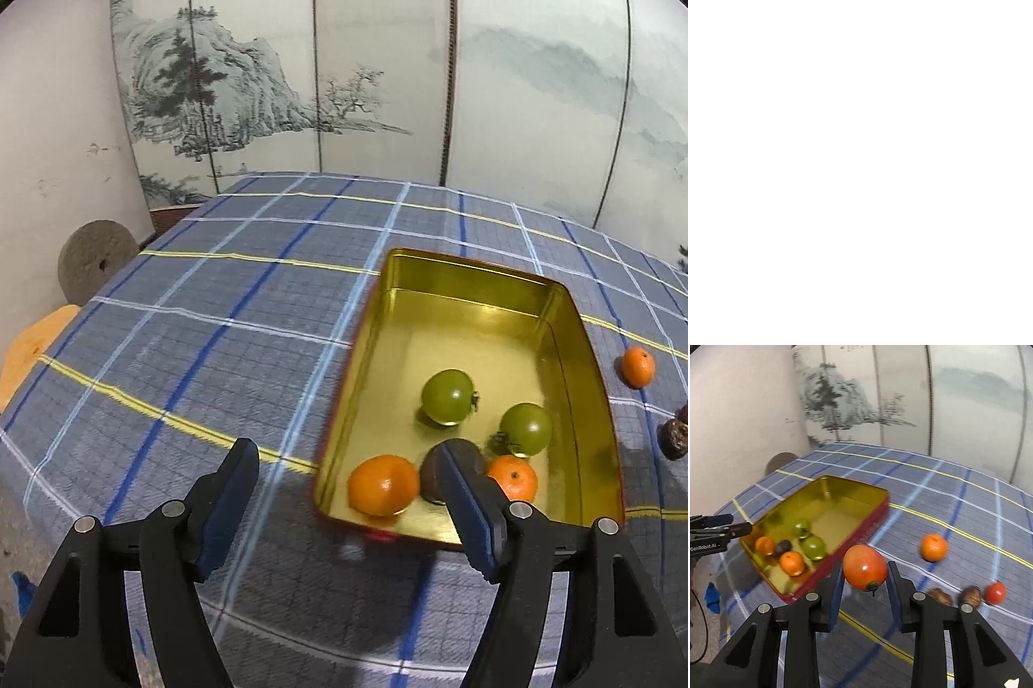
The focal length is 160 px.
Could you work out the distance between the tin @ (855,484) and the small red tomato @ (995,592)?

30.5 centimeters

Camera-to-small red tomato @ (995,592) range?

13.6 centimeters

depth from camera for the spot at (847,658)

12.8 centimeters

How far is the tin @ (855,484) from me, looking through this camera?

32.0 centimeters

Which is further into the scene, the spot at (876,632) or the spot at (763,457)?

The spot at (763,457)

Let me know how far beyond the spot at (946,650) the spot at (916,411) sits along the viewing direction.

64.5 centimeters

